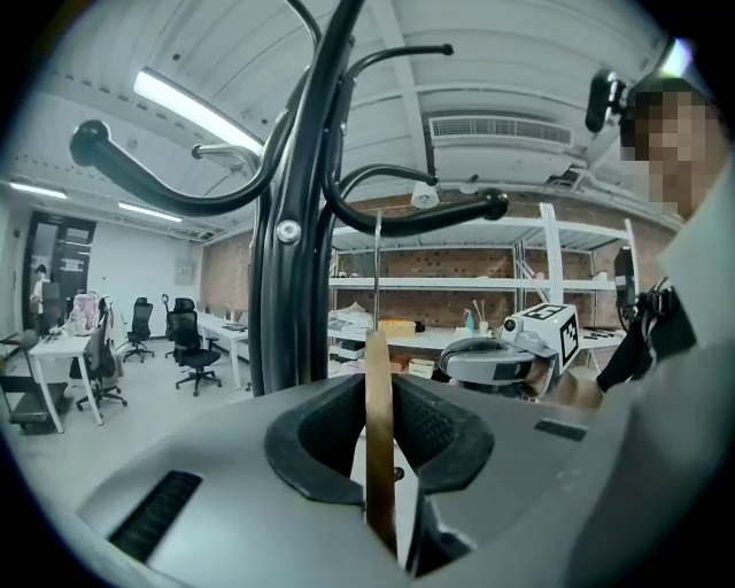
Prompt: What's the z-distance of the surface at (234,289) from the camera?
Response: 2.94 m

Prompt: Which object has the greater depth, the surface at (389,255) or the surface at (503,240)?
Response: The surface at (389,255)

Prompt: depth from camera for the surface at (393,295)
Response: 1.86 m

